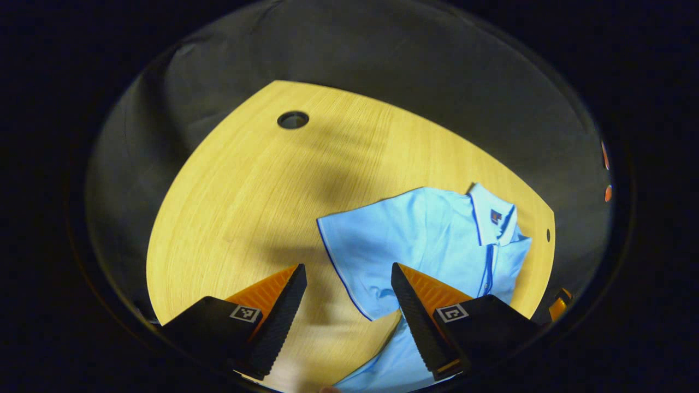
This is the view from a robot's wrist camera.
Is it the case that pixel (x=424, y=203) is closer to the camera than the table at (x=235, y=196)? No
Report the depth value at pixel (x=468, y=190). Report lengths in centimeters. 28.0 cm
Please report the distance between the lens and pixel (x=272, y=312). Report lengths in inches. 2.9 in
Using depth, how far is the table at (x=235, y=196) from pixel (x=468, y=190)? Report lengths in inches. 15.5 in
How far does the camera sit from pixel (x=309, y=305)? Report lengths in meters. 0.167 m
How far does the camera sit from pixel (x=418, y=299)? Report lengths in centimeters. 8.8 cm
